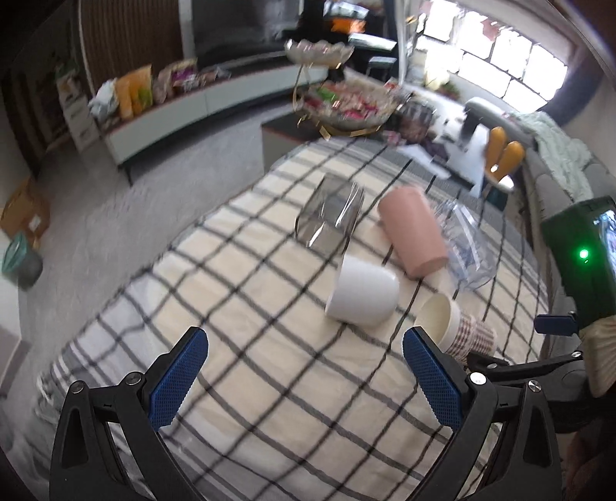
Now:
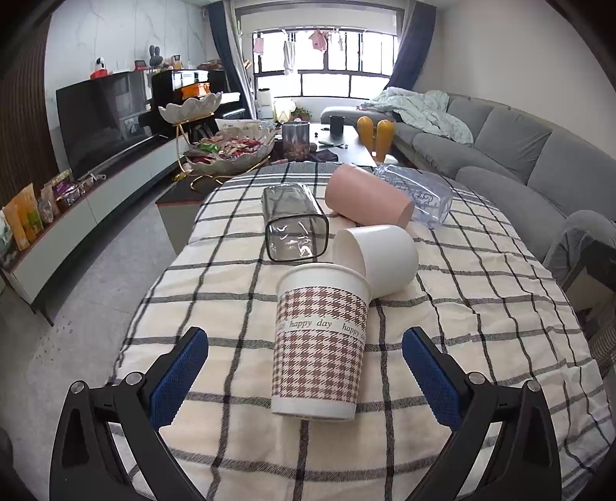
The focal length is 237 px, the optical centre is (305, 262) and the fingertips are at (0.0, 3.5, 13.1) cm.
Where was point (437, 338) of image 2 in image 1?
[360, 381]
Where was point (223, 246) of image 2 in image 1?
[274, 206]
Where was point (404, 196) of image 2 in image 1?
[442, 247]
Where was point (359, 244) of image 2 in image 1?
[339, 277]
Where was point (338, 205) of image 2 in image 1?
[386, 216]
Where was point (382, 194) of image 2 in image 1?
[423, 233]
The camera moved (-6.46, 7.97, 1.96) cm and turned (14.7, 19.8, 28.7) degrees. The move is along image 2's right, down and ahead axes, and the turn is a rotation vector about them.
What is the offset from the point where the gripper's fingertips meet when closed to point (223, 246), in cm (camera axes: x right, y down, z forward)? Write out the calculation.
Same point in image 1: (274, 206)
Lens distortion: small
Corrected for the turn = (274, 206) rotated by (-14.7, -19.8, -28.7) degrees = (176, 309)
Shift in y = 309 − 246 = 63 px
Pixels from centre = 309 − 262 = 47 px
Depth = (focal length × move down − pixels from centre × move ahead) ÷ shift = (237 × 7.97 − 47 × 1.96) ÷ 63 = (1888.89 − 92.12) ÷ 63 = 1796.77 ÷ 63 = 28.5 cm
Right of the camera ≈ -10.3 cm
Down from the camera ≈ -2.0 cm
From the fingertips = (right, down, depth) − fingertips = (-10.3, -2.0, 28.5) − (0.0, 3.5, 13.1) = (-10.3, -5.5, 15.4) cm
Would the fingertips close on that exact spot? no
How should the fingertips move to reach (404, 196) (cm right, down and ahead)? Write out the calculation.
Same point in image 1: (442, 247)
Lens distortion: significant, but it mostly cancels in the depth
Corrected for the turn = (442, 247) rotated by (-14.7, -19.8, -28.7) degrees = (343, 267)
Shift in y = 267 − 196 = 71 px
Pixels from centre = 267 − 262 = 5 px
Depth = (focal length × move down − pixels from centre × move ahead) ÷ shift = (237 × 7.97 − 5 × 1.96) ÷ 71 = (1888.89 − 9.8) ÷ 71 = 1879.09 ÷ 71 = 26.5 cm
Right of the camera ≈ 12.1 cm
Down from the camera ≈ -8.0 cm
From the fingertips = (right, down, depth) − fingertips = (12.1, -8.0, 26.5) − (0.0, 3.5, 13.1) = (12.1, -11.5, 13.4) cm
Would the fingertips close on that exact spot? no
